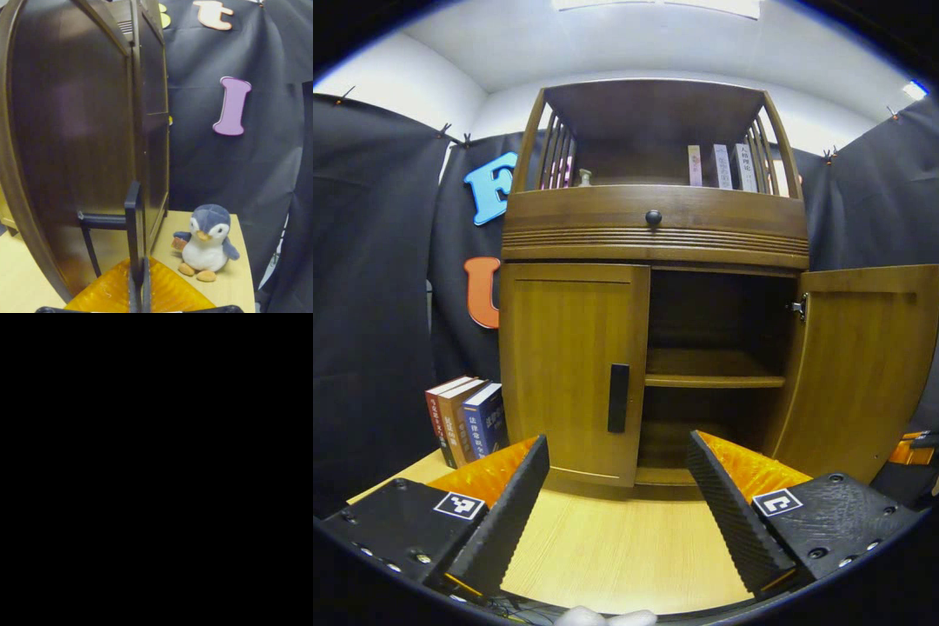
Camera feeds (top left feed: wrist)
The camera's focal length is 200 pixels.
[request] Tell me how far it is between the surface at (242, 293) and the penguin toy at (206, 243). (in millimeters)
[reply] 198 mm
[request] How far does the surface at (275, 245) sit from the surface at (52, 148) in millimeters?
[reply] 1178 mm
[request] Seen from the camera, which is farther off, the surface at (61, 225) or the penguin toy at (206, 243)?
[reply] The penguin toy at (206, 243)
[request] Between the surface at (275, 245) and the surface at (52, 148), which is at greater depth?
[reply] The surface at (275, 245)
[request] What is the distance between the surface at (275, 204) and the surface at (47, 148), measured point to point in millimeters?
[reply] 1017 mm
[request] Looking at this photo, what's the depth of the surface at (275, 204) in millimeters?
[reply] 816 mm
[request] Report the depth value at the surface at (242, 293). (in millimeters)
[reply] 337 mm
